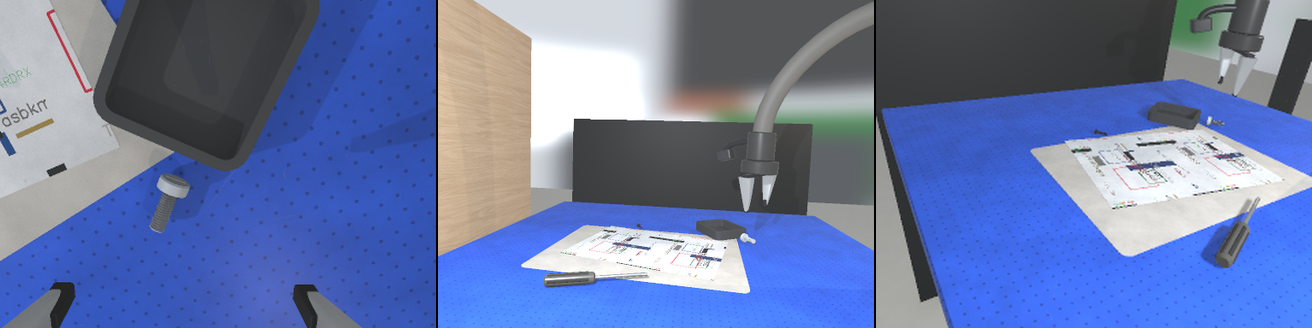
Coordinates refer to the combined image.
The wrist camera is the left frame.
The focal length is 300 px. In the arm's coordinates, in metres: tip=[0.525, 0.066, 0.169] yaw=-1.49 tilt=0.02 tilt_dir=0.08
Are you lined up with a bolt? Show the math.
Bolt: at (167, 201)
Where the gripper would land: (184, 212)
Error right in the image ≈ -0.011 m
Error up in the image ≈ 0.013 m
Image right, in the arm's axes = (cos(yaw), sin(yaw)) = (cos(-1.49), sin(-1.49)) = (0.081, -0.997)
Image up, in the arm's axes = (-sin(yaw), cos(yaw)) = (0.997, 0.081)
Move = error right · image right + error up · image up = -0.011 · (0.081, -0.997) + 0.013 · (0.997, 0.081) = (0.012, 0.012) m
Goal = tip + move = (0.525, 0.066) + (0.012, 0.012) = (0.537, 0.078) m
Distance to move = √(0.012² + 0.012²) = 0.017 m
Lined up (within 0.02 m)? 0.017 < 0.02, so yes
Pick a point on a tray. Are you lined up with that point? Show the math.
Tray: at (203, 45)
Where the gripper would land: (184, 212)
Error right in the image ≈ 0.009 m
Error up in the image ≈ 0.102 m
Image right, in the arm's axes = (cos(yaw), sin(yaw)) = (cos(-1.49), sin(-1.49)) = (0.081, -0.997)
Image up, in the arm's axes = (-sin(yaw), cos(yaw)) = (0.997, 0.081)
Move = error right · image right + error up · image up = 0.009 · (0.081, -0.997) + 0.102 · (0.997, 0.081) = (0.102, -0.001) m
Goal = tip + move = (0.525, 0.066) + (0.102, -0.001) = (0.627, 0.065) m
Distance to move = √(0.102² + (-0.001)²) = 0.102 m
Lined up (within 0.02 m)? 0.102 ≥ 0.02, so no
